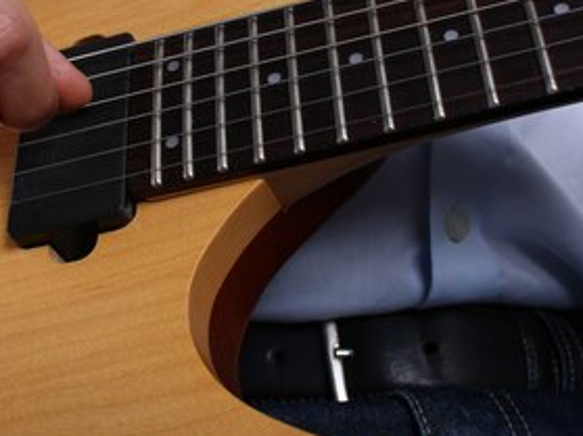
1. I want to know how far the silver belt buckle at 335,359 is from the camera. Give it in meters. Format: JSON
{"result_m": 0.604}
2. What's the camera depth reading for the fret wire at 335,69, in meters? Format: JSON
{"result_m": 0.549}
